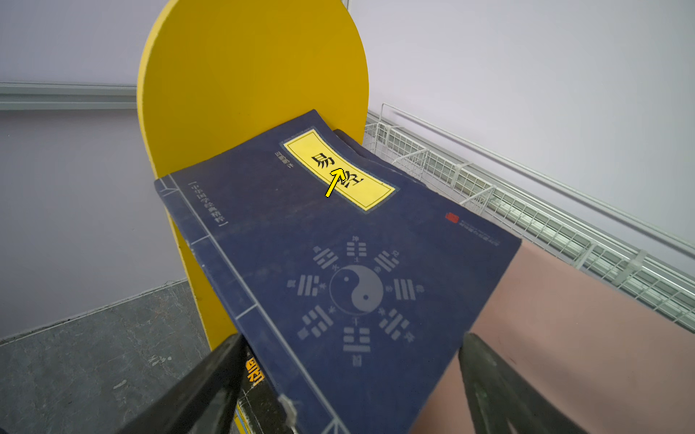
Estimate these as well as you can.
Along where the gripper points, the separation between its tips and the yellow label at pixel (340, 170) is 105mm.
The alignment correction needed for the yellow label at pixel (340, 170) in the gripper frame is 5mm to the left and 32mm up.
